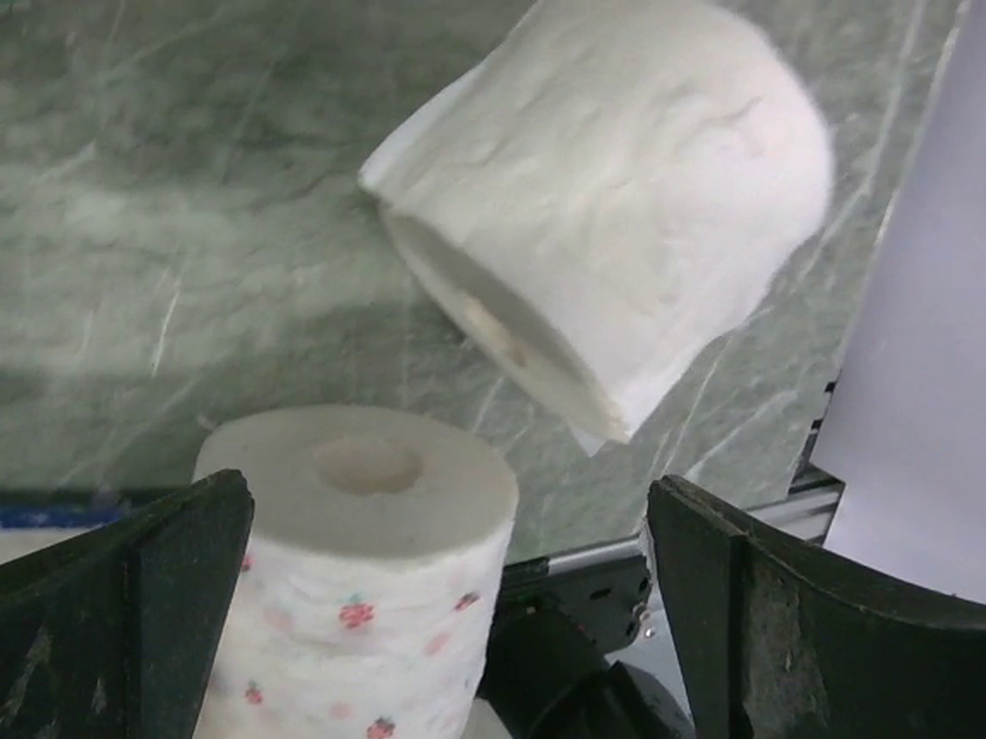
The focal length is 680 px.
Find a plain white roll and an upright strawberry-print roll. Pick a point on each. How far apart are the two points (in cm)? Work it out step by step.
Plain white roll: at (616, 223), depth: about 17.5 cm
Upright strawberry-print roll: at (350, 583), depth: about 18.4 cm
Offset across the image: about 11.9 cm
Depth offset = 18.4 - 17.5 = 0.9 cm
Distance = sqrt(offset across the image^2 + depth offset^2) = sqrt(11.9^2 + 0.9^2) = 11.9 cm
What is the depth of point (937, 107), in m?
0.43
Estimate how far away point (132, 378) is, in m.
0.23
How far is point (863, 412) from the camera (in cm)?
49.1
